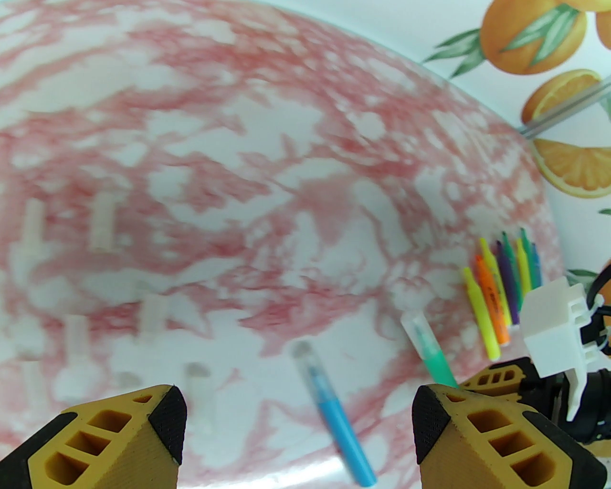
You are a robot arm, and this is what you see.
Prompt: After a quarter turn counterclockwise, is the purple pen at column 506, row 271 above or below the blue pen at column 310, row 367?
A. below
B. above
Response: B

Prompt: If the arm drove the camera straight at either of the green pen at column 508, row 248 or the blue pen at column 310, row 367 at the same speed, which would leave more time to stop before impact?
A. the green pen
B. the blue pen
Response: A

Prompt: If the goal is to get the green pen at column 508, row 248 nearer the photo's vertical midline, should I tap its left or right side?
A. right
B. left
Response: A

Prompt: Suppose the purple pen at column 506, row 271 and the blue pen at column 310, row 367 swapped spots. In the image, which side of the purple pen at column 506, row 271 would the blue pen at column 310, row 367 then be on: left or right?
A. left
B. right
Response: B

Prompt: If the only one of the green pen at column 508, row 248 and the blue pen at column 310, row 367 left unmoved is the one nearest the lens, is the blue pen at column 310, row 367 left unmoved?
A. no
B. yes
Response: B

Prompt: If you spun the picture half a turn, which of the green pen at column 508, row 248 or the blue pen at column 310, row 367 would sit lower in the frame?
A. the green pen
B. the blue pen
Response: A

